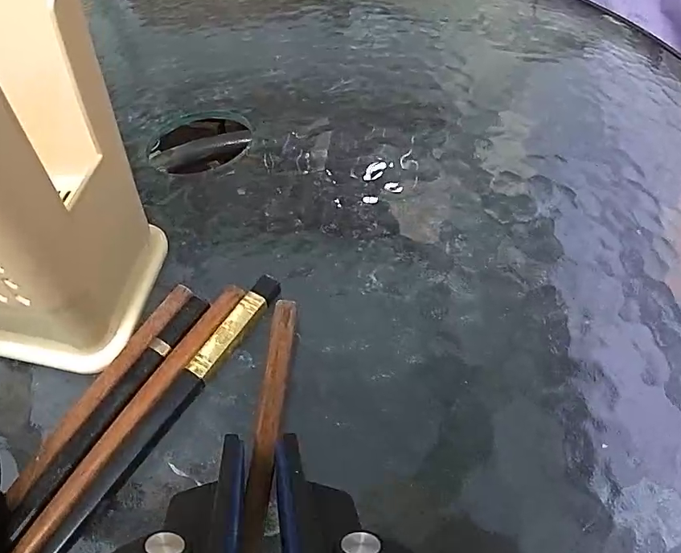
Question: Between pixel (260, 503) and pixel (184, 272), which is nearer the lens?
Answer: pixel (260, 503)

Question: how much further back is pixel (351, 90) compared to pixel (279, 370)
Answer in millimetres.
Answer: 104

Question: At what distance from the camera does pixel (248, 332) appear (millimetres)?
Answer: 155

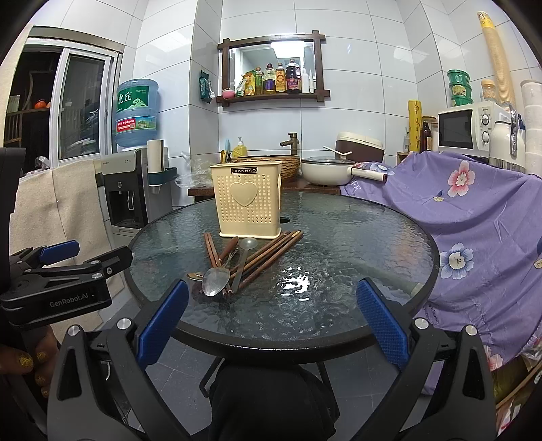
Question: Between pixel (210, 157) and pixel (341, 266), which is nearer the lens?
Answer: pixel (341, 266)

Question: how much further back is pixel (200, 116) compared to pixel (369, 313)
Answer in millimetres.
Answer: 1031

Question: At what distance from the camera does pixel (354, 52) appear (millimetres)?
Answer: 1037

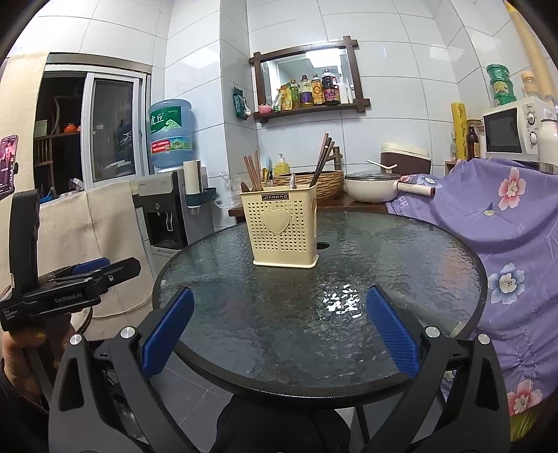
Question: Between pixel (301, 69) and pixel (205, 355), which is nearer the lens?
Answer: pixel (205, 355)

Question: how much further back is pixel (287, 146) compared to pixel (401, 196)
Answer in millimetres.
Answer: 547

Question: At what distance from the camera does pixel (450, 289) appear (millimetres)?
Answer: 259

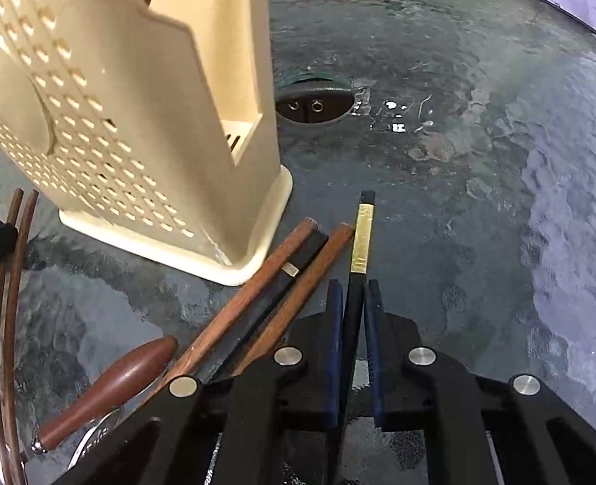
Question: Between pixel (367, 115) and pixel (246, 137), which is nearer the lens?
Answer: pixel (246, 137)

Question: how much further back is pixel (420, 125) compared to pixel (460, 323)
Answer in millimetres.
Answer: 52

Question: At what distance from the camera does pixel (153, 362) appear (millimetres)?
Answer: 117

